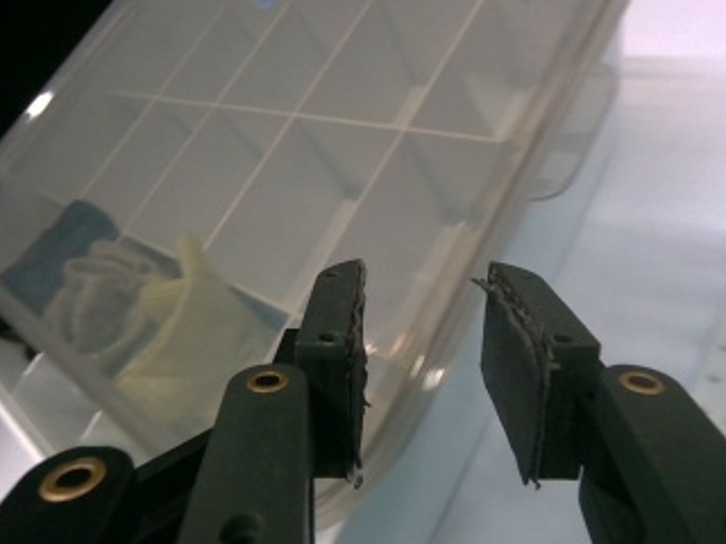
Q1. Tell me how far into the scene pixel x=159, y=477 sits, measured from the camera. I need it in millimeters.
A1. The depth of pixel x=159, y=477 is 63 mm.

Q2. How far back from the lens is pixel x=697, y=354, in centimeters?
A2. The distance from the camera to pixel x=697, y=354 is 15.2 cm.

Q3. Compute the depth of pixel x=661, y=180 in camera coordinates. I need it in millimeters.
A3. From the lens, pixel x=661, y=180 is about 184 mm away.

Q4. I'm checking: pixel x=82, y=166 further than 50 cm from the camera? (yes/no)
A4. No

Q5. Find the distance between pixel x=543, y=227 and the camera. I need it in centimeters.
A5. Measured from the camera, pixel x=543, y=227 is 16.8 cm away.

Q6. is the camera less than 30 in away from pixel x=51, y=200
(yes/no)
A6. Yes

